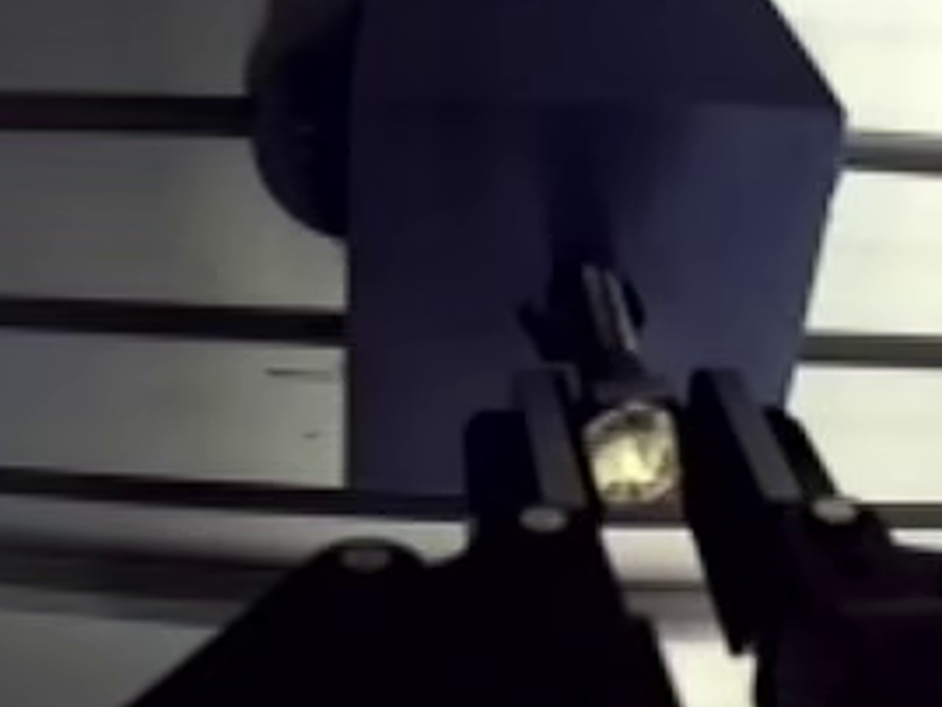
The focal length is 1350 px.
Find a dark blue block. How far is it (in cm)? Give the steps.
Location: (593, 99)
Edges: (352, 222), (818, 238)
Span in pixels = sqrt((818 - 352)**2 + (238 - 222)**2) = 466 px
True span ~ 7.2 cm
Depth = focal length * true span / span in pixels = 1350 * 7.2 / 466 = 20.9 cm
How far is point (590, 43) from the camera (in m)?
0.210
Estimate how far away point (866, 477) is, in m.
0.314
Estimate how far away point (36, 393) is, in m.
0.309
